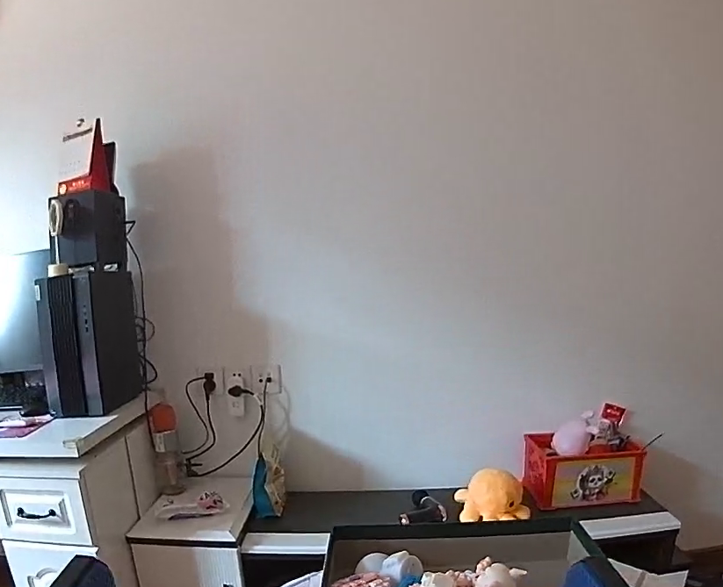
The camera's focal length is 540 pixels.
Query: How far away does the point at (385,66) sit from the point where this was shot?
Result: 5.2 feet
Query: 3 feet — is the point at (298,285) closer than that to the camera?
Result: nope
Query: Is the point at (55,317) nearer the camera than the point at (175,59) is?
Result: yep
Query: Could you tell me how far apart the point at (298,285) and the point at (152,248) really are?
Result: 1.5 feet
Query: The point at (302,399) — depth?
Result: 5.2 feet
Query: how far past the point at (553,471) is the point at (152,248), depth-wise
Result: 0.7 feet
